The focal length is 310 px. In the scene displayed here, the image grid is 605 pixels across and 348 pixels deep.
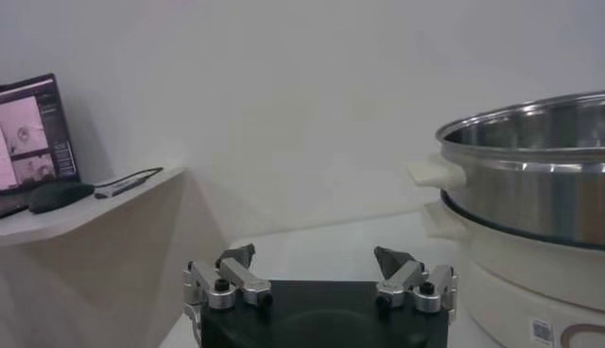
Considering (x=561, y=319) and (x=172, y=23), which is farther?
(x=172, y=23)

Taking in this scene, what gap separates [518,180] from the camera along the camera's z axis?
9.55 inches

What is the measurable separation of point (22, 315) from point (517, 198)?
131.6cm

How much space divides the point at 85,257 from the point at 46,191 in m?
0.41

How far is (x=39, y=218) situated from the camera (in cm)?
47.0

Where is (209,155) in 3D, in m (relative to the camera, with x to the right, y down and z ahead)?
(-0.221, -0.046, 0.728)

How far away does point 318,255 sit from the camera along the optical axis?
60.5 cm

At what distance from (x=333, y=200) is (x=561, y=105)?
0.44 metres

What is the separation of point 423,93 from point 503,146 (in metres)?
0.24

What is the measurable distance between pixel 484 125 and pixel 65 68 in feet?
2.88

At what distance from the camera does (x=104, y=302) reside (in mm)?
895

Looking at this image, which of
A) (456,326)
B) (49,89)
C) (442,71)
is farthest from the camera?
(49,89)

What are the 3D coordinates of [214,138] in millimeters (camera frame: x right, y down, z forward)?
(-207, -85, 717)

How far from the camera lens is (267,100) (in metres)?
0.68

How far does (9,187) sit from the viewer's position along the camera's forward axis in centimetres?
74.4

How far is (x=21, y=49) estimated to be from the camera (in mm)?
723

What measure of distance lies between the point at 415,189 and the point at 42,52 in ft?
3.00

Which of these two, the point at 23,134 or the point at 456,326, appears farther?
the point at 23,134

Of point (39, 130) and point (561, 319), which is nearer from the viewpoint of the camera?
point (561, 319)

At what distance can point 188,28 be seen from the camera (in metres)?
0.66

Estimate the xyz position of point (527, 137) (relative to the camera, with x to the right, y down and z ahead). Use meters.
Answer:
(0.304, -0.051, 0.419)

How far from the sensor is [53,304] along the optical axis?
92.2 centimetres

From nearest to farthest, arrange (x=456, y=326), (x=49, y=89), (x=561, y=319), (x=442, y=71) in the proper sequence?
(x=561, y=319) → (x=456, y=326) → (x=442, y=71) → (x=49, y=89)
